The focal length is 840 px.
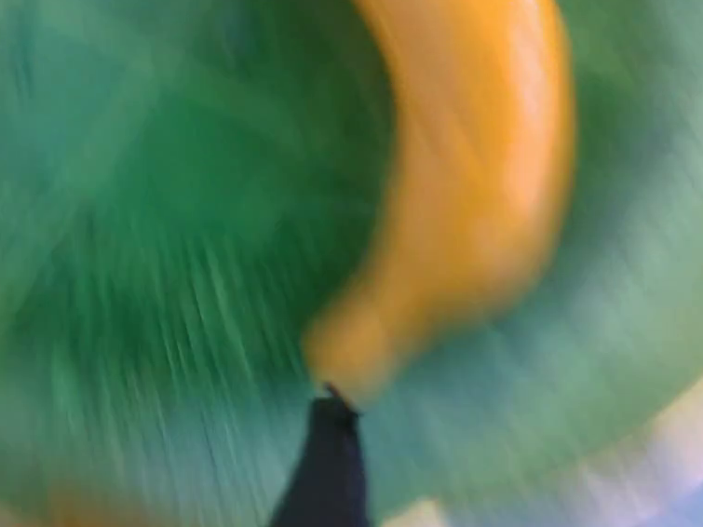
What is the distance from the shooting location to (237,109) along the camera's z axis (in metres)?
0.191

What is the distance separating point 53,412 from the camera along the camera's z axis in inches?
7.28

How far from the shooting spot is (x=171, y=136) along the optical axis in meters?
0.192

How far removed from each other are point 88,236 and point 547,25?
0.109 m

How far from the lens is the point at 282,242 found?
19.2 cm

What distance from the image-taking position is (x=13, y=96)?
0.626 ft

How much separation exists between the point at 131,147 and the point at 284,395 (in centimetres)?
6.7

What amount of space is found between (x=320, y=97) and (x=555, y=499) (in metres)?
0.115

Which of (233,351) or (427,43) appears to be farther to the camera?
(233,351)

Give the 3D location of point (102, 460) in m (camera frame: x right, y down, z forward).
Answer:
(-0.054, 0.043, 0.181)

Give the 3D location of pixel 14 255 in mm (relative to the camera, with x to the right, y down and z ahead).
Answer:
(-79, -2, 191)

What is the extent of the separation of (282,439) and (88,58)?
98 mm

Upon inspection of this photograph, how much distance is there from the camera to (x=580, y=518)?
218 millimetres

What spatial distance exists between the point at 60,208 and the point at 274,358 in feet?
0.201

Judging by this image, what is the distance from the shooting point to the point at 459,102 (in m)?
0.156

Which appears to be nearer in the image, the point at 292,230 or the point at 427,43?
the point at 427,43

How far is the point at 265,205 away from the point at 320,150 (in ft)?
0.058

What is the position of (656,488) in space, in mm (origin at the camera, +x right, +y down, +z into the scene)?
(75, 56, 219)

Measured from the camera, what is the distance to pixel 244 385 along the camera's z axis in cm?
18.7

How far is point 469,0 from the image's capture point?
0.493 ft
